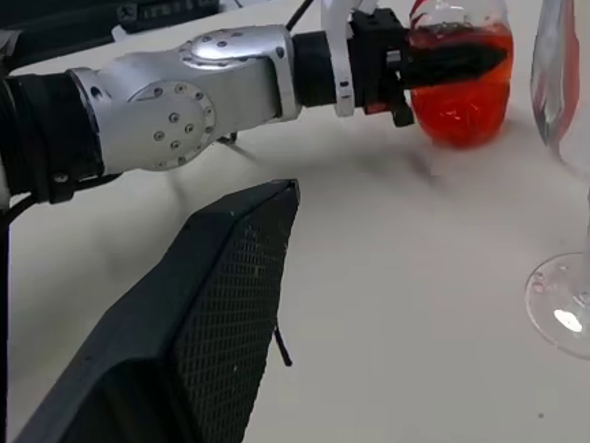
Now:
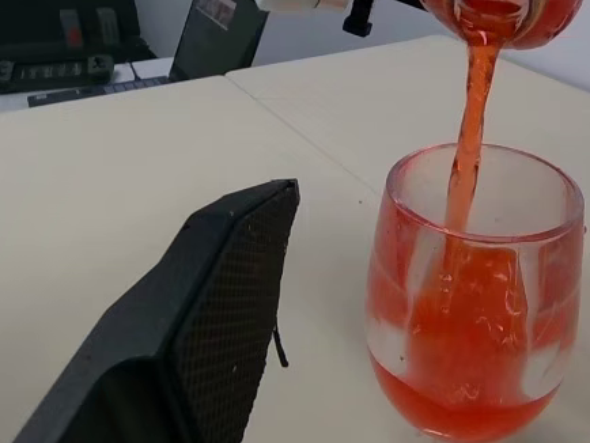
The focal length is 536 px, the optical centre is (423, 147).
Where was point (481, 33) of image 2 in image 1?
moved
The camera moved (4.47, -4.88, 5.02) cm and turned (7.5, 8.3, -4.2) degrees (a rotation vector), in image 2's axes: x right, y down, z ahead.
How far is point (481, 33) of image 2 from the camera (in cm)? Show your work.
Match in image 1: it moved, so can't triangulate
Depth ≈ 17.1 cm
